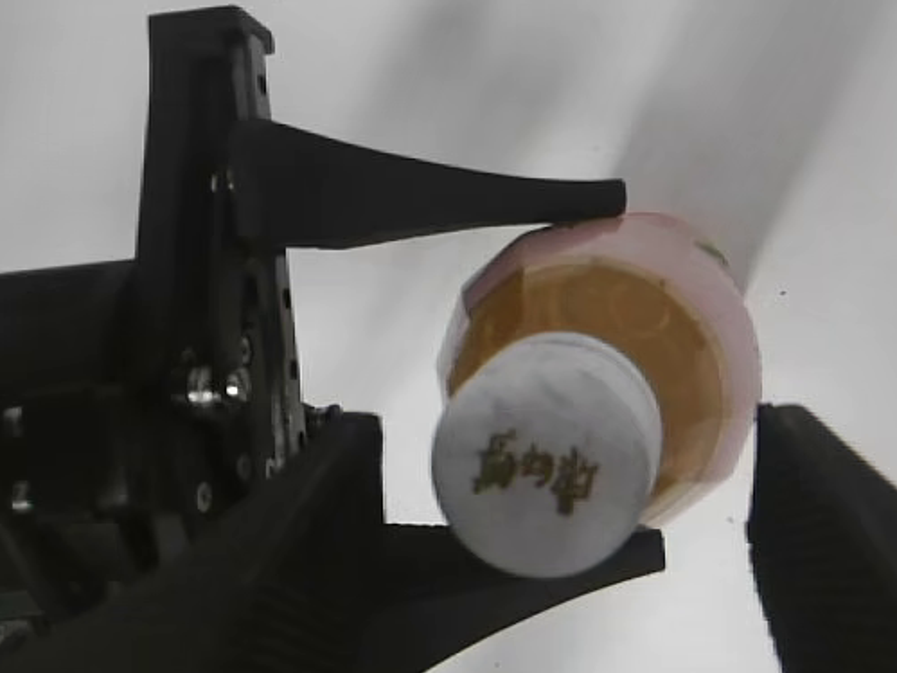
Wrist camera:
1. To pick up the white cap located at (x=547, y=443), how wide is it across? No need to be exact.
3 cm
